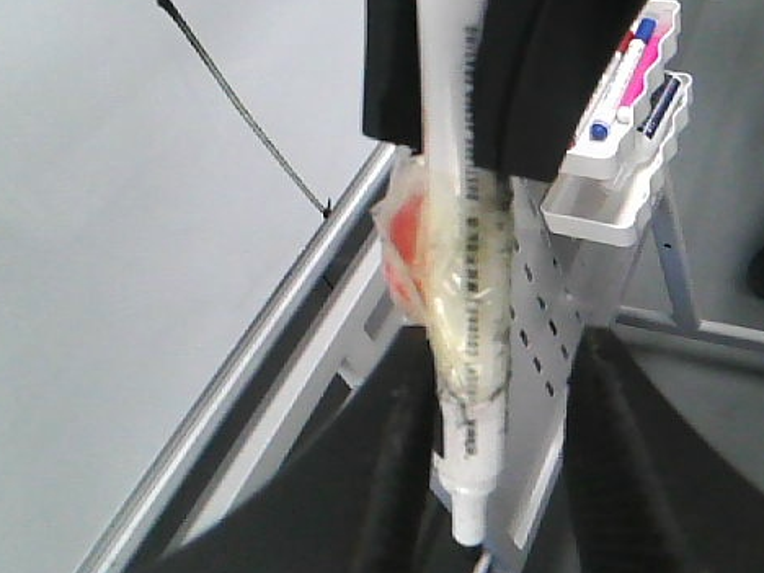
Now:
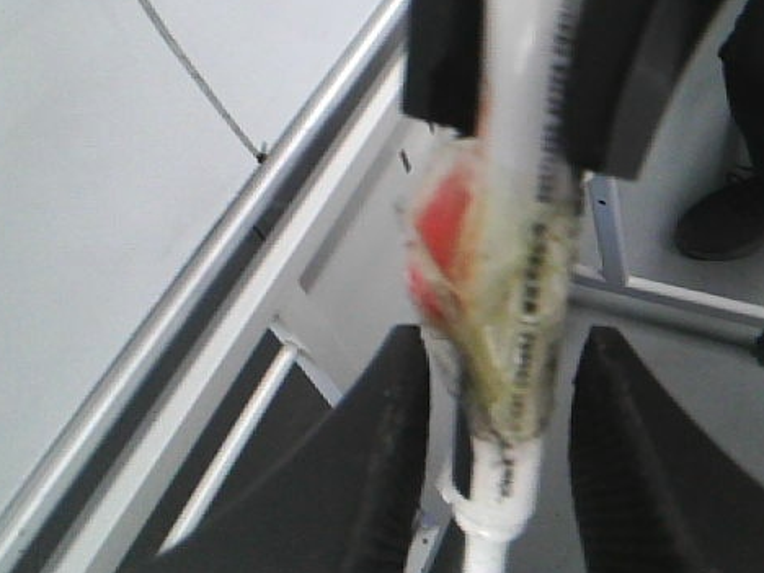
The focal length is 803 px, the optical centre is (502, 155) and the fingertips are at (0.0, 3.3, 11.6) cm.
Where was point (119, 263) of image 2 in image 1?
[201, 314]
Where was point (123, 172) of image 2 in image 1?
[204, 230]
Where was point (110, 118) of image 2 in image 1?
[193, 183]
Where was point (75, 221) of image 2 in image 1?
[163, 276]
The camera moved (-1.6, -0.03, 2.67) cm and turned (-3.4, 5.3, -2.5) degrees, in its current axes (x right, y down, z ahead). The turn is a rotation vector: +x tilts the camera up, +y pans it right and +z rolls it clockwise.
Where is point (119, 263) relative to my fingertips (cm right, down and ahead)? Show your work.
In image 1: (201, 314)
Lens distortion: small
Corrected for the turn = (201, 314) rotated by (3.4, -5.3, 2.5) degrees = (110, 255)
Disparity in x = 110 − 119 = -9 px, too small to triangulate
Depth by eye ≈ 33.5 cm
Right of the camera ≈ -15.8 cm
Down from the camera ≈ 4.5 cm
Offset = (right, down, depth) − fingertips = (-15.8, 4.5, 33.5) − (0.0, 3.3, 11.6) = (-15.8, 1.2, 21.9) cm
Is that point where the fingertips would close? no
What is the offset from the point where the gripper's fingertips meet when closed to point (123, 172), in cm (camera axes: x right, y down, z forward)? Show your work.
In image 1: (204, 230)
Lens distortion: small
Corrected for the turn = (204, 230) rotated by (3.4, -5.3, 2.5) degrees = (115, 169)
Disparity in x = 115 − 123 = -8 px, too small to triangulate
Depth by eye ≈ 32.8 cm
Right of the camera ≈ -15.3 cm
Down from the camera ≈ 0.7 cm
Offset = (right, down, depth) − fingertips = (-15.3, 0.7, 32.8) − (0.0, 3.3, 11.6) = (-15.3, -2.6, 21.2) cm
Is that point where the fingertips would close? no
